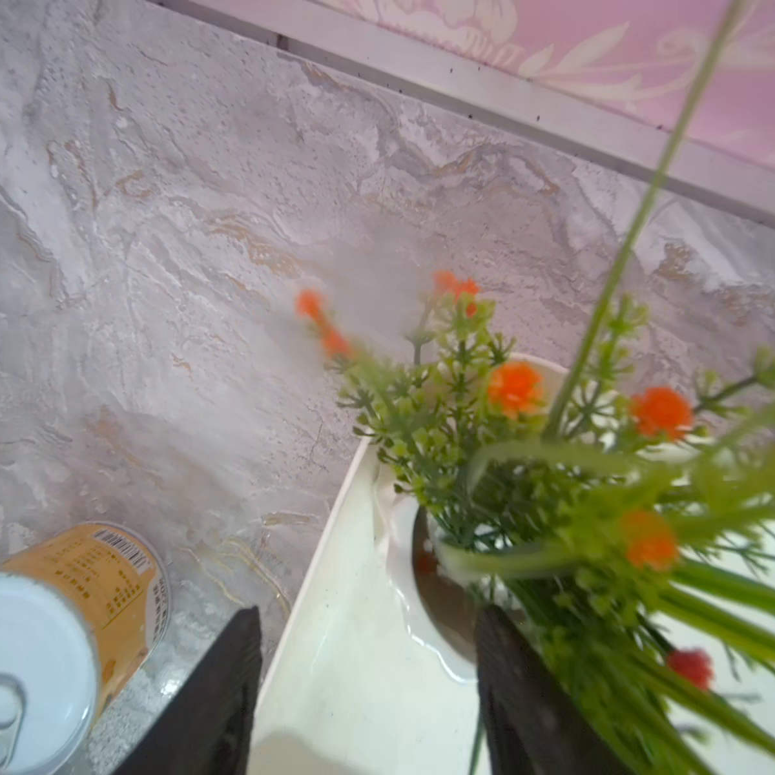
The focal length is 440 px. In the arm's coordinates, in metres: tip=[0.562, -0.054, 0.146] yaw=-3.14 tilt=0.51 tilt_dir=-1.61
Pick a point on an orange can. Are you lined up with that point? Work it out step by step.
Orange can: at (24, 637)
Where the gripper would land: (363, 498)
Gap right in the picture ≈ -0.125 m
Gap up in the picture ≈ -0.036 m
Picture right, in the arm's axes = (cos(yaw), sin(yaw)) = (cos(-3.14), sin(-3.14)) = (-1.000, -0.002)
Picture up, in the arm's axes = (-sin(yaw), cos(yaw)) = (0.002, -1.000)
Move = gap right × picture right + gap up × picture up = -0.125 × (-1.000, -0.002) + (-0.036) × (0.002, -1.000) = (0.125, 0.036) m
Target = tip + move = (0.562, -0.054) + (0.125, 0.036) = (0.687, -0.018) m
Distance to move = √(0.125² + 0.036²) = 0.130 m
Lined up (within 0.02 m)? 0.130 ≥ 0.02, so no
